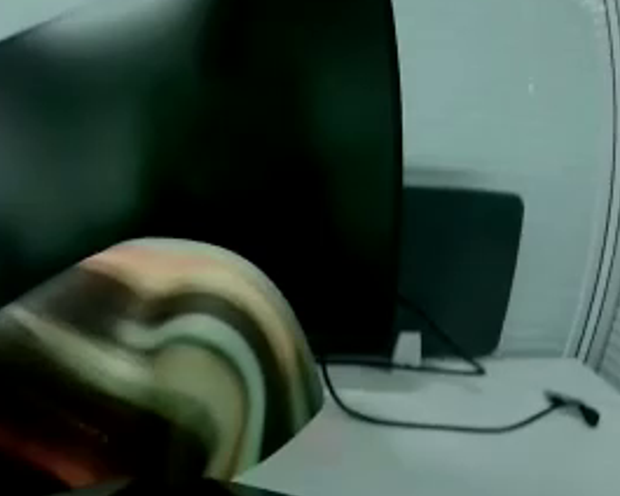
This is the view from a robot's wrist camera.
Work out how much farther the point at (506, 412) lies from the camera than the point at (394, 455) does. 7.4cm
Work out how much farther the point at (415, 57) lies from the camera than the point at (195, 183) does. 15.6cm
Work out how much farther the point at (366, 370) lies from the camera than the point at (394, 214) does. 16.8cm
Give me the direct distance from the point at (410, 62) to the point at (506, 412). 44.8cm
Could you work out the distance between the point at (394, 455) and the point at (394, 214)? 23.5cm
